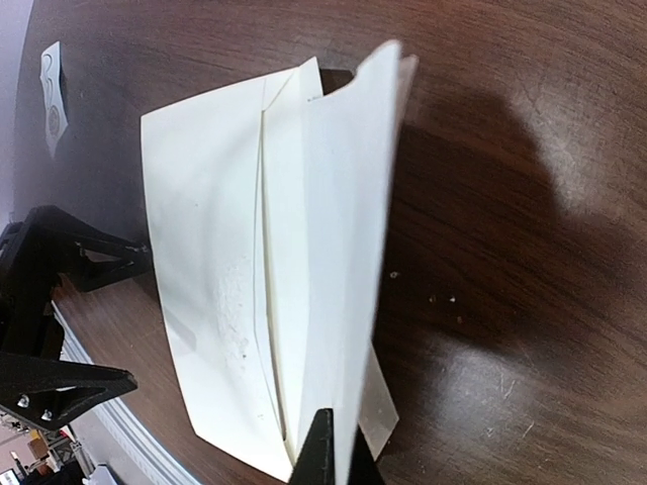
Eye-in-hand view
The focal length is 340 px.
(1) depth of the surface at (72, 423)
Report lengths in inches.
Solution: Approximately 21.8 in.
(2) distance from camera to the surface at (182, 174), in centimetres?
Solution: 16.2 cm.
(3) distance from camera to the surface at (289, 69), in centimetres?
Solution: Close to 12.1 cm.
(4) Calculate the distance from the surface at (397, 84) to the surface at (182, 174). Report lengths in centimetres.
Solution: Somewhere around 11.5 cm.
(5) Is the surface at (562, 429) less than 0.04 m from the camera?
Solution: No.
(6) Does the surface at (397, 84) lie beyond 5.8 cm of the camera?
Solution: Yes.
